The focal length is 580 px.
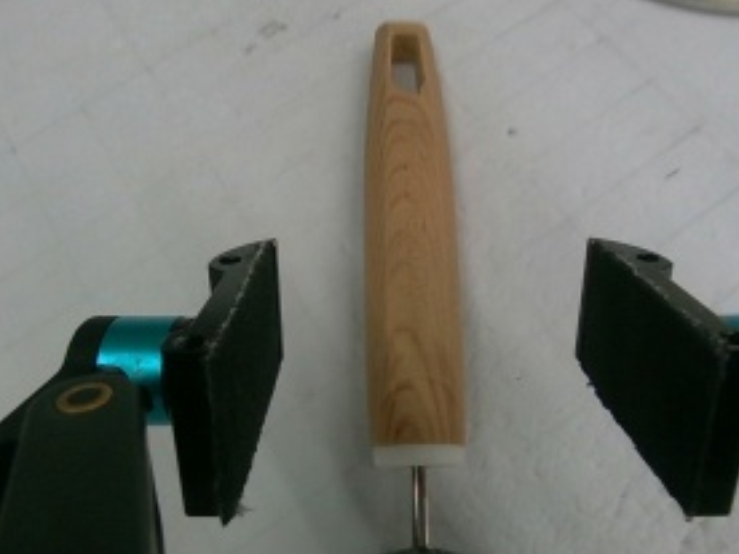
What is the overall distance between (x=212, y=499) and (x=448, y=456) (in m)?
0.062

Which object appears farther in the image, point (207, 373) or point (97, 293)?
point (97, 293)

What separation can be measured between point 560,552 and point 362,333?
66mm

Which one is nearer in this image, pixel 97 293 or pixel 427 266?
pixel 427 266

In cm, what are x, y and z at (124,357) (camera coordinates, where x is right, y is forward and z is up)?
(-3.2, 7.7, -1.1)

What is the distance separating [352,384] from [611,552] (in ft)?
0.222

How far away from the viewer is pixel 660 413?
0.079m

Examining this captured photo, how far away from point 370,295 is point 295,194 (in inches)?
1.77

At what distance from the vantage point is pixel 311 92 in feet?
0.571

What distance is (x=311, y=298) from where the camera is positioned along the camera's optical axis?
0.498 feet

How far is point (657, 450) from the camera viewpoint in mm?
80

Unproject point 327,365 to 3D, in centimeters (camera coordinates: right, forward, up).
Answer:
(-1.0, 14.6, -2.2)

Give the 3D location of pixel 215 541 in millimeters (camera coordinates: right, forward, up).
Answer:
(-35, 134, -61)

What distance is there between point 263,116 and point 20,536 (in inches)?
5.59

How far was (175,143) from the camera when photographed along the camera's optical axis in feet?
0.566

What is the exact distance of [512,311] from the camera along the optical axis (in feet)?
0.477

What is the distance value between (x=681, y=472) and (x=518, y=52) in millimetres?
134

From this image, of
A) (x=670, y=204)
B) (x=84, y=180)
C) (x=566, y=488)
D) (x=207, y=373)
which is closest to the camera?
(x=207, y=373)

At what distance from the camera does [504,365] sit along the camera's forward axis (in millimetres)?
141

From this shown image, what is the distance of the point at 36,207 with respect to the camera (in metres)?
0.169

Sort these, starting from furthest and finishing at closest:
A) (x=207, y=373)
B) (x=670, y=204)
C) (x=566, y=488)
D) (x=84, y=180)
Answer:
(x=84, y=180) → (x=670, y=204) → (x=566, y=488) → (x=207, y=373)

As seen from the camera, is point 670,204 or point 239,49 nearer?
point 670,204

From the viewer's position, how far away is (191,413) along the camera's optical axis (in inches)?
2.66
